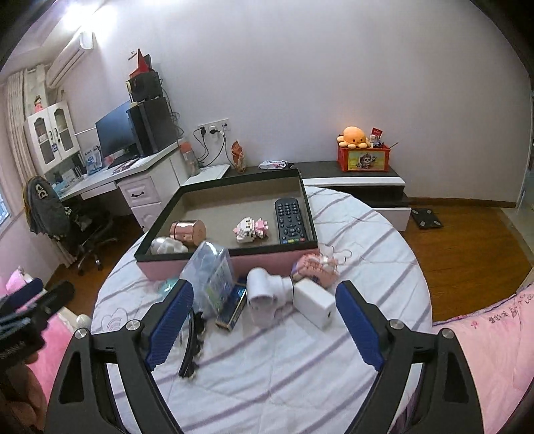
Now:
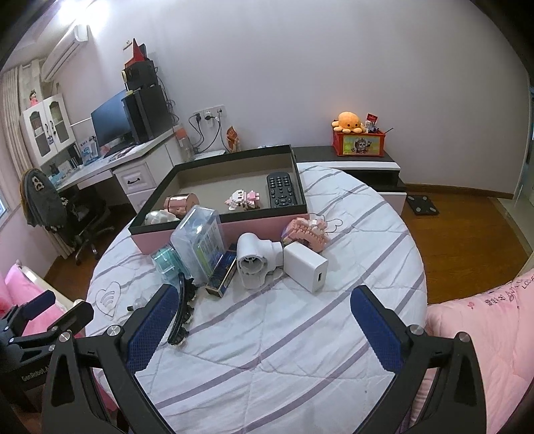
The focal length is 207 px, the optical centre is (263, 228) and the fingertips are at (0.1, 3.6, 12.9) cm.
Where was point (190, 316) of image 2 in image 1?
[200, 349]
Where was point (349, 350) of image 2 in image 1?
[356, 384]
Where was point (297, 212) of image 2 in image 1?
[308, 247]
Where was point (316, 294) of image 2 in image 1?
[324, 330]
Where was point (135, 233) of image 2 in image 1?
[140, 261]
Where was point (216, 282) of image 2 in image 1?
[225, 317]
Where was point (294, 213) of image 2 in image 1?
[305, 248]
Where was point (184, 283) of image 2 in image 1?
[193, 317]
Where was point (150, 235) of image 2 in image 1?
[155, 264]
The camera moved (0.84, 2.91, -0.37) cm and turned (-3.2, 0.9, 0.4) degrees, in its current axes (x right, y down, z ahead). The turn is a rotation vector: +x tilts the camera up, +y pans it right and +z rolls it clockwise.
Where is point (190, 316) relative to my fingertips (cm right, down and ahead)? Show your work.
Same point in image 1: (200, 349)
Lens distortion: too large to triangulate
Depth by eye ≈ 21.4 cm
Right of the camera ≈ -8.4 cm
Down from the camera ≈ 10.1 cm
Offset = (right, down, depth) − fingertips = (-8.4, 10.1, 21.4) − (0.1, 3.6, 12.9) = (-8.5, 6.5, 8.5) cm
If I closed now, would that point be between the fingertips? no
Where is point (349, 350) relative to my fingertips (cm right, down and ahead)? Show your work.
Same point in image 1: (356, 384)
Lens distortion: too large to triangulate
Depth by eye ≈ 15.6 cm
Right of the camera ≈ 8.1 cm
Down from the camera ≈ 11.4 cm
Offset = (right, down, depth) − fingertips = (8.1, 11.4, 15.6) − (0.1, 3.6, 12.9) = (8.0, 7.8, 2.7) cm
If I closed now, would that point be between the fingertips? no
